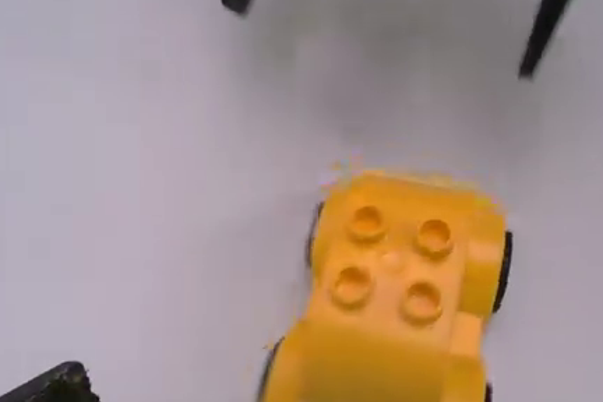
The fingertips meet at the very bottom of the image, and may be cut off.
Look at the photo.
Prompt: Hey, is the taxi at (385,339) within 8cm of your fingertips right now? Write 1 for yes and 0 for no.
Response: 1

